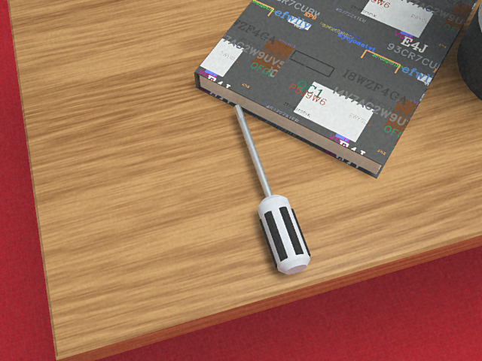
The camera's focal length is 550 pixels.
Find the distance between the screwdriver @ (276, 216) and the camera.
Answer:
It's roughly 30.8 cm from the lens.
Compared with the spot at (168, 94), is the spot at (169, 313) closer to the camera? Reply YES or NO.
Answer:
YES
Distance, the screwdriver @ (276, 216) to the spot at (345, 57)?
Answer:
It's about 12.3 cm.
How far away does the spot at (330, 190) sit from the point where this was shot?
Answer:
Approximately 33.7 cm.
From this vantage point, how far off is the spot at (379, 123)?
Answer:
Depth: 33.7 cm.
